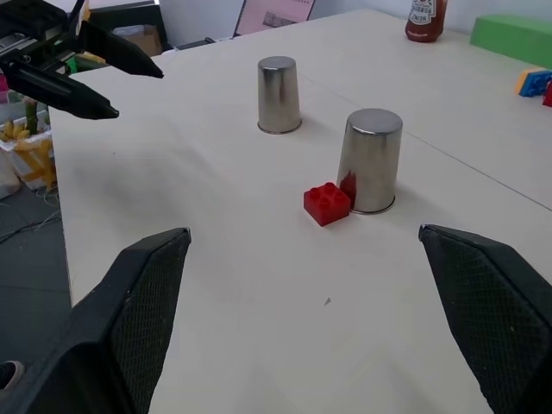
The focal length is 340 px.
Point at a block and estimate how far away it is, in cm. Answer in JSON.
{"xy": [326, 203], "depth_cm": 29.0}
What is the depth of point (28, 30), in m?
0.256
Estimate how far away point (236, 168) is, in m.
0.378
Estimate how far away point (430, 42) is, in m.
0.646
